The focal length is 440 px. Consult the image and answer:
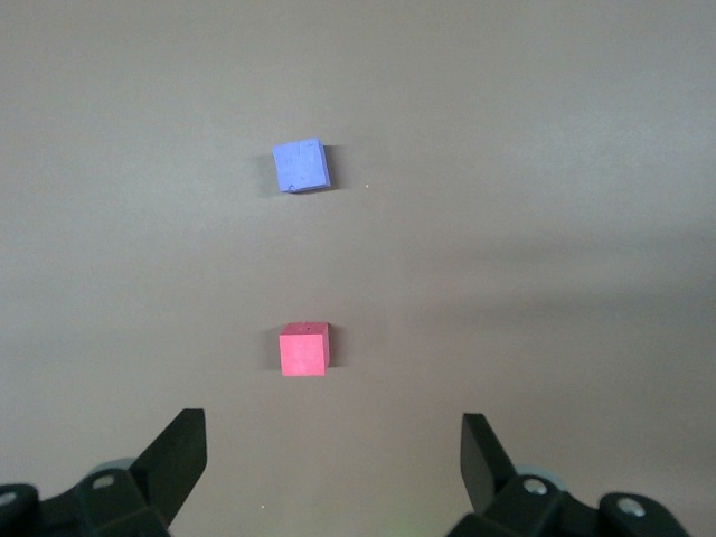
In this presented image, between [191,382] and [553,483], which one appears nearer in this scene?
[553,483]

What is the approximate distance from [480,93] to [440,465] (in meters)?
0.555

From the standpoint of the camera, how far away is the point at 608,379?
2.114 ft

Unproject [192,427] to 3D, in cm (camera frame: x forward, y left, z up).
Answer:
(13.9, 5.4, -5.0)

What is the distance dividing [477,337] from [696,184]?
37.0 centimetres

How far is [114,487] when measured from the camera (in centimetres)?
10.3

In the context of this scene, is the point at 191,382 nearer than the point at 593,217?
No

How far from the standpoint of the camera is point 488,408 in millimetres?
657

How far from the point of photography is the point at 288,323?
648 millimetres

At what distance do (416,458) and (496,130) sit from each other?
1.646ft

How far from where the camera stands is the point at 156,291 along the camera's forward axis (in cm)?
64.7

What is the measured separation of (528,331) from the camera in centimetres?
63.8

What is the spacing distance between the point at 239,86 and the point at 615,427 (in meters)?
0.747

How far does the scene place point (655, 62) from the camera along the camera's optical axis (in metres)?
0.577

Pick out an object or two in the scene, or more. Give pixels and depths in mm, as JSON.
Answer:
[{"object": "purple-blue cube", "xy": [301, 167], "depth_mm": 557}, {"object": "red-pink cube", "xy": [304, 348], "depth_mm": 594}]

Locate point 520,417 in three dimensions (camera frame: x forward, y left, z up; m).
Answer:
(0.658, -0.243, -0.220)

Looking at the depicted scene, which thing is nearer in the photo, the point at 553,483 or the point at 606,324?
the point at 553,483

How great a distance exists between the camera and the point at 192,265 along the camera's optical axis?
0.639 meters
